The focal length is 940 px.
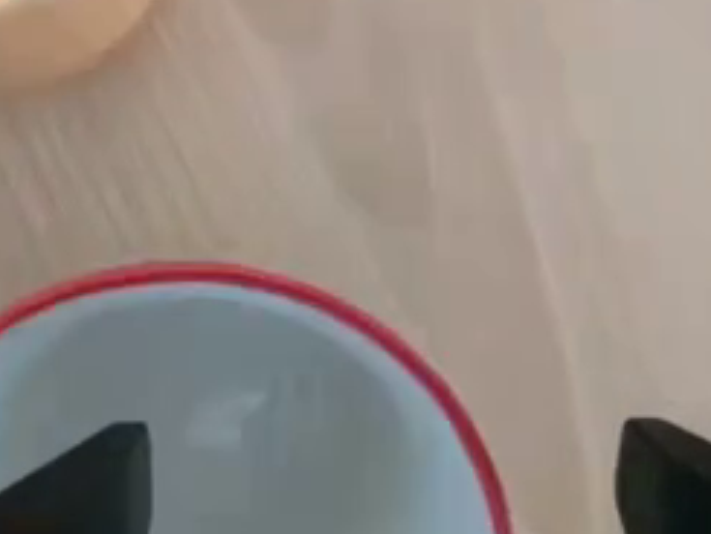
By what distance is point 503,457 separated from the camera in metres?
0.220

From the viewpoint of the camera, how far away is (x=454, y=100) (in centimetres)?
21.3

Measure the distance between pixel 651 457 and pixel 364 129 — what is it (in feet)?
0.416

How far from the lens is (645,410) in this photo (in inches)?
8.78

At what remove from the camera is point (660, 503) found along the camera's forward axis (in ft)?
0.315

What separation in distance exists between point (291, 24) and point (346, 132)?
0.026 meters

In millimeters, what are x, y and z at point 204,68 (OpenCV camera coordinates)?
(-34, -44, 206)

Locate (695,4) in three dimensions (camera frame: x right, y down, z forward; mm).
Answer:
(76, -59, 218)

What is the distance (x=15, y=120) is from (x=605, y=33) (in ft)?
0.435

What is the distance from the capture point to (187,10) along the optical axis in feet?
0.673

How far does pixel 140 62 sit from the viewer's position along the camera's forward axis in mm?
205

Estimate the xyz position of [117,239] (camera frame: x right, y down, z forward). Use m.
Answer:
(-0.054, -0.006, 0.207)

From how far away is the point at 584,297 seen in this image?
0.718 ft

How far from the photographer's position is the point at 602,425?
22.2cm

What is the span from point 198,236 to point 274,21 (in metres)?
0.050

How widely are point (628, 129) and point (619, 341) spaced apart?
0.048 metres

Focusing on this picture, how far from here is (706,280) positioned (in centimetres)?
22.2

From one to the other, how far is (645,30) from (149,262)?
123 mm
